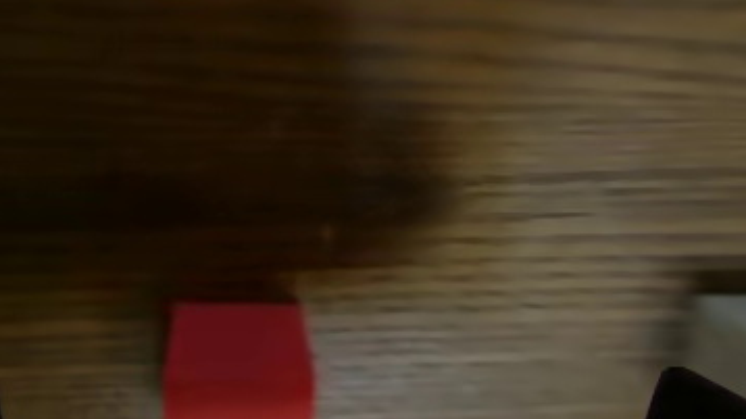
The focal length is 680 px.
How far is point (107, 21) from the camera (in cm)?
12.5
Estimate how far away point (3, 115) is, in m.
0.126
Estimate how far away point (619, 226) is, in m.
0.144
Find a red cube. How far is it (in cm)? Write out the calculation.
Position in the image: (236, 403)
Edges: (163, 406), (313, 406)
Apparent size = 313 - 163 = 150 px
True size ≈ 2.4 cm
Depth = focal length · true size / apparent size = 680 · 2.4 / 150 = 10.9 cm
